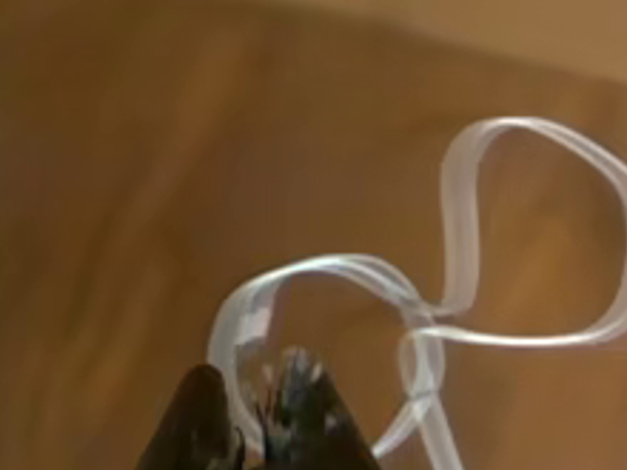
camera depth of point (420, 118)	52.7 centimetres
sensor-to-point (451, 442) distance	45.2 centimetres
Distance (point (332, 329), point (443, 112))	14.1 centimetres
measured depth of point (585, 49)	50.8 centimetres
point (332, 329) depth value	48.0 centimetres
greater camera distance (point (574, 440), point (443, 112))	point (443, 112)
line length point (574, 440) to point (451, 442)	5.5 centimetres
